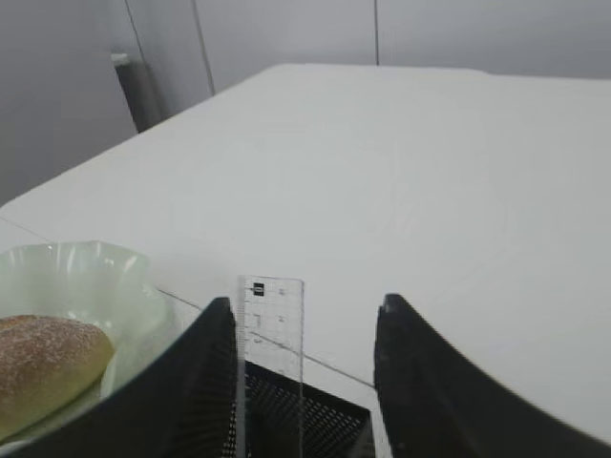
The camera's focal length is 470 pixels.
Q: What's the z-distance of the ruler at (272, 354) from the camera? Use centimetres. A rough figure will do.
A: 18 cm
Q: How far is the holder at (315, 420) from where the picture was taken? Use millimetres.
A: 180 mm
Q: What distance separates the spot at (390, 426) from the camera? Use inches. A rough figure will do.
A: 4 in
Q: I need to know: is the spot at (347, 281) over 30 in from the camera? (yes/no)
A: no
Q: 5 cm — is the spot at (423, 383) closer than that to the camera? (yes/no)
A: no
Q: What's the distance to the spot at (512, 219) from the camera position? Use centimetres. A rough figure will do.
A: 41 cm
